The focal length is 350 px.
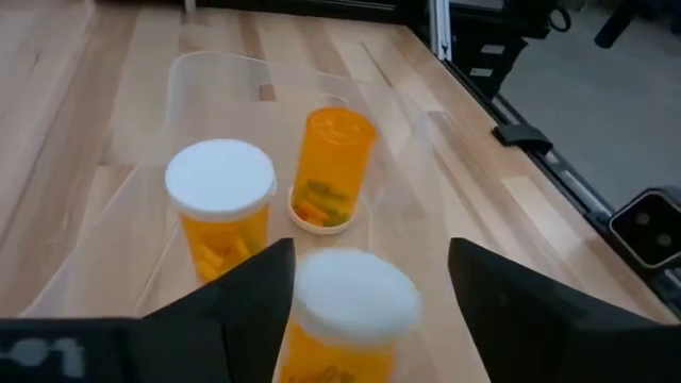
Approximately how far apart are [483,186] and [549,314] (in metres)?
0.25

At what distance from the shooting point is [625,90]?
2650 mm

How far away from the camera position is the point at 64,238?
0.18 meters

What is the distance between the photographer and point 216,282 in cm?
7.6

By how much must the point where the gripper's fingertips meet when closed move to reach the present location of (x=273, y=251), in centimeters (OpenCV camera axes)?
(-2.9, -0.4, -1.5)

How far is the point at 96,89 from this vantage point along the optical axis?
10.54 inches

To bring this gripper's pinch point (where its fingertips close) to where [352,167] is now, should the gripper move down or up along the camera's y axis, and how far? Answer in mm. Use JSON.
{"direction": "up", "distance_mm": 34}

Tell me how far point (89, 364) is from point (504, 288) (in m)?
0.07

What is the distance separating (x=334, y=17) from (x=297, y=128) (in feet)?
0.90

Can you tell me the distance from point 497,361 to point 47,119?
0.30 meters

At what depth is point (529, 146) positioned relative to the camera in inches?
13.85

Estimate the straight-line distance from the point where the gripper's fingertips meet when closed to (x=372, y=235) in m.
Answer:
0.12

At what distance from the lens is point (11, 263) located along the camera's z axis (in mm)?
169

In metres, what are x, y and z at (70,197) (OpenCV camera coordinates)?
(-0.160, 0.001, 0.200)

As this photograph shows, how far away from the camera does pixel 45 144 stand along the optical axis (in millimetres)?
222

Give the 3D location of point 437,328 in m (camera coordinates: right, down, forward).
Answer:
(0.054, 0.076, 0.197)

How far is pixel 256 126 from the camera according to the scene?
28.1 centimetres

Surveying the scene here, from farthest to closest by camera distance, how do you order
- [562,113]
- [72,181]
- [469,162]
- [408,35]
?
[562,113] → [408,35] → [469,162] → [72,181]

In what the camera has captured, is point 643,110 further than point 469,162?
Yes

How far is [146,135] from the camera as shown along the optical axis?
0.808 feet

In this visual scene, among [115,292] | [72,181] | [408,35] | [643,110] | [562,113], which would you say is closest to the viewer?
[115,292]

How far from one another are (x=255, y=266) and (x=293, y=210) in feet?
0.45

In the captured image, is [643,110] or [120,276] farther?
[643,110]

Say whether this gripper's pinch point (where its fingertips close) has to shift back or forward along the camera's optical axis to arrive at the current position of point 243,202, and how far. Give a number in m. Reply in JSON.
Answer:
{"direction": "forward", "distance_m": 0.023}

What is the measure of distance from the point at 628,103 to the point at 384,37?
292.1 cm

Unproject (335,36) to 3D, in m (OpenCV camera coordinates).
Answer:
(-0.009, -0.198, 0.429)

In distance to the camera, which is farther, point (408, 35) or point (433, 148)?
point (408, 35)
